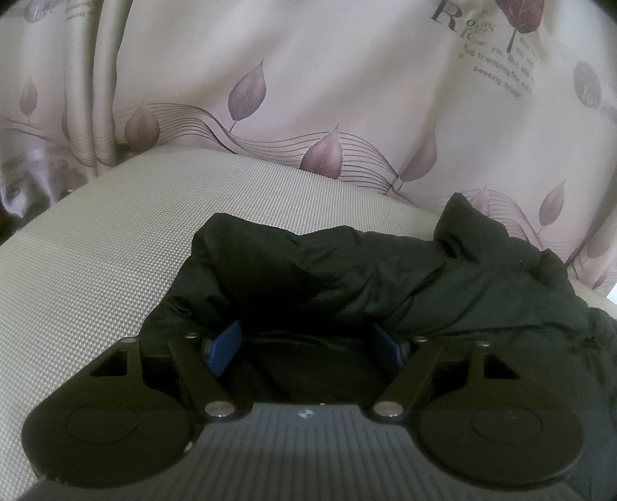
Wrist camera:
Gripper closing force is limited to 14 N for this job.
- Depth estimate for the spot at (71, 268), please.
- about 15.8 centimeters
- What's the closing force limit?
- 14 N
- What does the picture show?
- A dark gripper reaches toward a crumpled black padded garment or cloth on a beige textured surface, with pale leaf-patterned fabric behind.
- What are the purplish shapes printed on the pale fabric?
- Leaves
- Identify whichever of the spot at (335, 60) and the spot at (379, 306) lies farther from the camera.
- the spot at (335, 60)
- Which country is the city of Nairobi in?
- Kenya
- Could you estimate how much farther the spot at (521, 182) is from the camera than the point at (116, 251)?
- about 15.8 centimeters
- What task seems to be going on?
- Handling or folding a black garment or cloth
